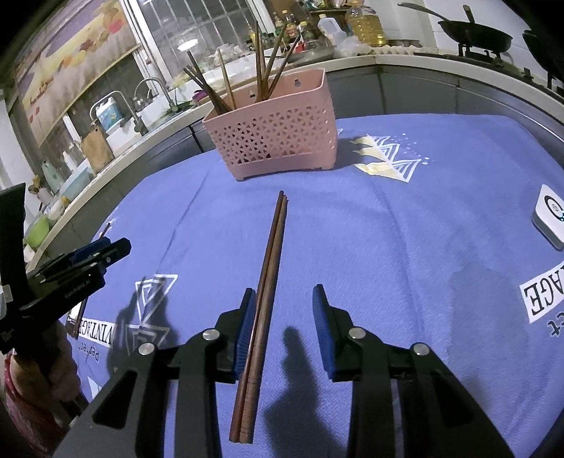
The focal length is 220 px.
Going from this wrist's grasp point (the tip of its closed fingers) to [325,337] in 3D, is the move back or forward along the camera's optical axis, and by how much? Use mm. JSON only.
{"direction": "back", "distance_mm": 47}

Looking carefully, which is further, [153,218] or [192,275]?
[153,218]

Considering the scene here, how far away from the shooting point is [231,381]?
66mm

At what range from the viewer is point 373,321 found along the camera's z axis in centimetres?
13.2

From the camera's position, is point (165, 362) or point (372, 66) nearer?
point (165, 362)

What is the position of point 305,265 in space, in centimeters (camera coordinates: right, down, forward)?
(1.8, 2.1, 18.1)

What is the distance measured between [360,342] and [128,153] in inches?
33.47

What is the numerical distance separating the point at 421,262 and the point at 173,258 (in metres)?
0.263

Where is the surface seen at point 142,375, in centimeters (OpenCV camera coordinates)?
(-4.7, 4.5, 5.1)

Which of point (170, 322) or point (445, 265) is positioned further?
point (170, 322)

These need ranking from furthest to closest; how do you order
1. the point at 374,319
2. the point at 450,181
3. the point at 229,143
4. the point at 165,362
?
the point at 229,143
the point at 450,181
the point at 374,319
the point at 165,362

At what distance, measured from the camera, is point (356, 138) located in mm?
300

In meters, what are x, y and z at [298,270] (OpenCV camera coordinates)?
(0.013, 0.025, 0.179)

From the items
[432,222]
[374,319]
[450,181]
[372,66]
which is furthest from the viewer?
[372,66]

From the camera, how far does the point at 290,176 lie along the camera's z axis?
271 millimetres

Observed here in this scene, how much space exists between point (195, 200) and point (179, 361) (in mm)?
290

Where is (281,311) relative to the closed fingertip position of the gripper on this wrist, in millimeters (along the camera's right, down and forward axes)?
(-3, 18, 31)

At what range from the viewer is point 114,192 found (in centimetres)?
65.3

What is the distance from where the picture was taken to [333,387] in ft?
0.369

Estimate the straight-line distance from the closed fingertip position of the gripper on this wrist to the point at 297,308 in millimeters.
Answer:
34

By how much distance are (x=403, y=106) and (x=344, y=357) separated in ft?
2.911

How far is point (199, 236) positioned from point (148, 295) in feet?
0.322

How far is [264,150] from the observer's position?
26.2 centimetres

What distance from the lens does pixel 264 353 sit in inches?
5.56

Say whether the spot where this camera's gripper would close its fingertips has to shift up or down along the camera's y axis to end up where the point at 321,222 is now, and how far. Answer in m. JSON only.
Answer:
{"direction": "up", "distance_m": 0.054}

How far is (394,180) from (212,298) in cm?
22.5

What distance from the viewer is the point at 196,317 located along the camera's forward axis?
180 mm
